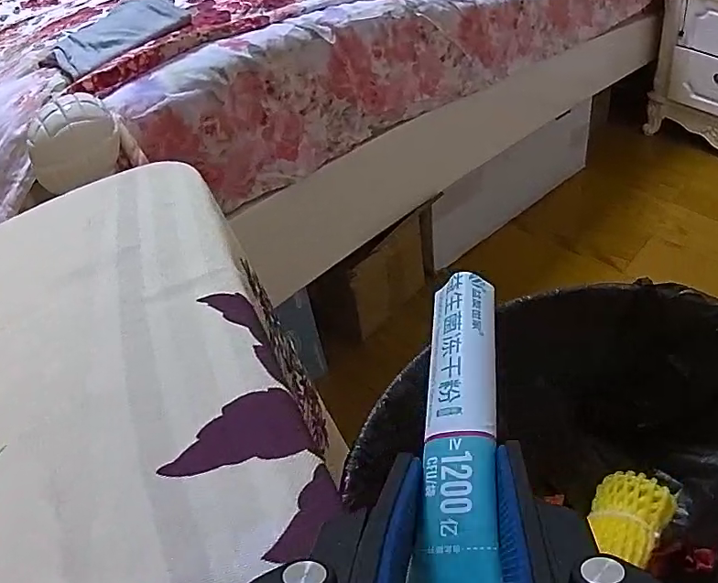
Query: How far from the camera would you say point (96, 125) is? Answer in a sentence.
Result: The distance from the camera to point (96, 125) is 45.6 cm.
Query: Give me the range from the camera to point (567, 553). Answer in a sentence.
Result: Measured from the camera, point (567, 553) is 7.9 cm away.
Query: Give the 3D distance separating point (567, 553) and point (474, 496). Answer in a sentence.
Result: The estimated distance from point (474, 496) to point (567, 553) is 2.8 cm.
